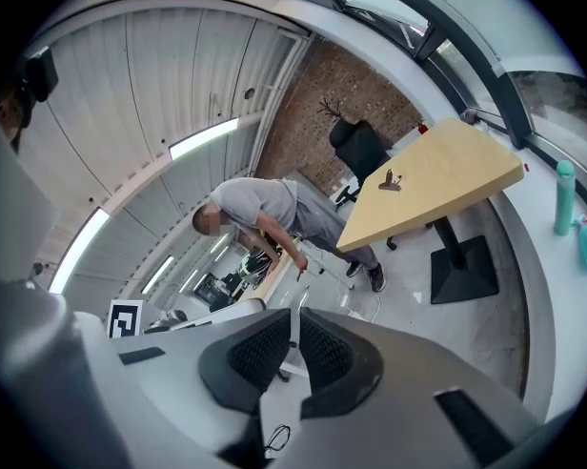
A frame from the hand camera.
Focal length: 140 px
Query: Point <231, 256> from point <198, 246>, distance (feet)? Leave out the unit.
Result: 4.0
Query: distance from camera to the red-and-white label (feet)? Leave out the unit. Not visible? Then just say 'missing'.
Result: missing
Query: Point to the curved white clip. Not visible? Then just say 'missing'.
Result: missing
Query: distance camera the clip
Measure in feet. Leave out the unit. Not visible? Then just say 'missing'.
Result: 1.6
